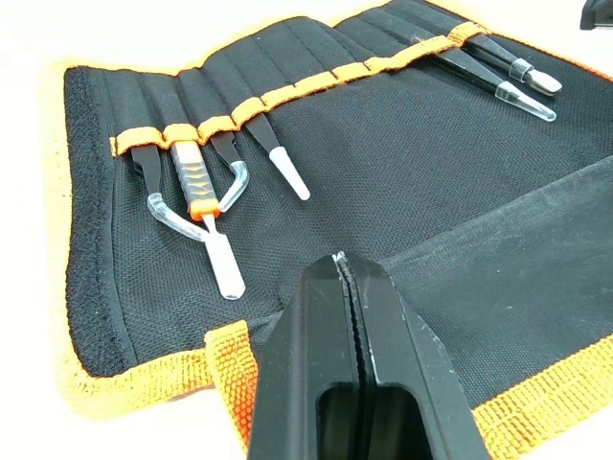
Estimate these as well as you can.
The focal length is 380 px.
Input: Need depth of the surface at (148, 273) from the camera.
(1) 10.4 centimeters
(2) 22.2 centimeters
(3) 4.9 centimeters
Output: 1
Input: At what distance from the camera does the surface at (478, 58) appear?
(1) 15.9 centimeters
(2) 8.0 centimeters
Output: 1
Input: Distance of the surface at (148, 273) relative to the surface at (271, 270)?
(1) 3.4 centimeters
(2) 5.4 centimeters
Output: 1
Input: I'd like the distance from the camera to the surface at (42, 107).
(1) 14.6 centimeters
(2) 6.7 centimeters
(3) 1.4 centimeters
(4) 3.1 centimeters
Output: 1
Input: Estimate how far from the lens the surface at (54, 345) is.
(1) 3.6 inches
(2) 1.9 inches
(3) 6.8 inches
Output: 1
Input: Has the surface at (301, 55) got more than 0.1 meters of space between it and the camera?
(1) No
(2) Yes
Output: 2
